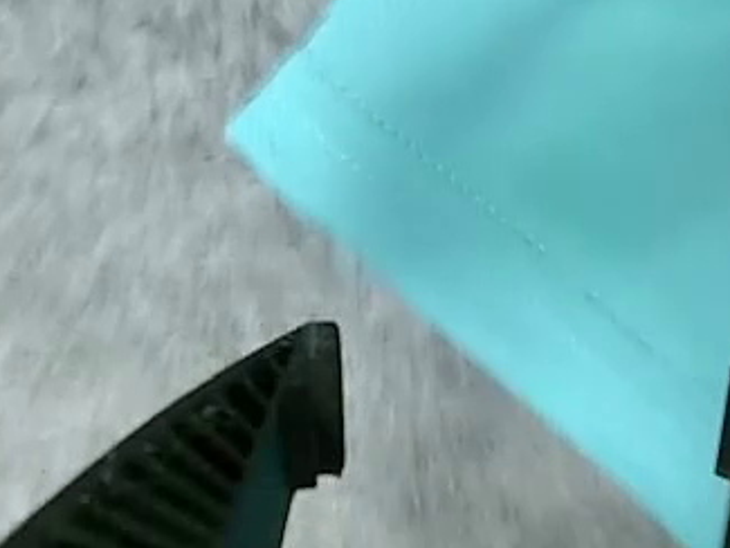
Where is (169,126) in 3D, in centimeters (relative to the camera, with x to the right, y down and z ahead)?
(-2.8, -2.1, 14.7)

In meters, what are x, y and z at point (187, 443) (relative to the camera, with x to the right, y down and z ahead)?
(-0.018, 0.017, 0.108)

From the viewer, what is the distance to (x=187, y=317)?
15.4cm

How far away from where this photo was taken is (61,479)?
161 mm

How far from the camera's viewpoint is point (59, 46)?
5.71 inches

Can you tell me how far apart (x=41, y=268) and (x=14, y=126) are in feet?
0.070

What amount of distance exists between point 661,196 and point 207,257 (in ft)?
0.216

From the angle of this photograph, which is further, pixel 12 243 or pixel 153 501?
pixel 12 243

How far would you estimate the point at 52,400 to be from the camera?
0.158m

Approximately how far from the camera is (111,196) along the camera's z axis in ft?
0.493

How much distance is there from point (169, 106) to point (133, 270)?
0.025 metres

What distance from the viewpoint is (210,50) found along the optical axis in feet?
0.474

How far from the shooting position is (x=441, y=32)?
0.139m

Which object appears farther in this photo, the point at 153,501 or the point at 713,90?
the point at 713,90

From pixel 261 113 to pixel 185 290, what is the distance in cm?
2.9

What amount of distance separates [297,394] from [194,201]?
0.139 feet

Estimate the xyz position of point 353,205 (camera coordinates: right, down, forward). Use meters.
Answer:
(-0.002, -0.010, 0.144)

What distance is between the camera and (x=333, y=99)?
14.3cm

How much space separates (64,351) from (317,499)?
4.4 centimetres

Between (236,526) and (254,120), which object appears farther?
(254,120)

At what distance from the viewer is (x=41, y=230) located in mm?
152
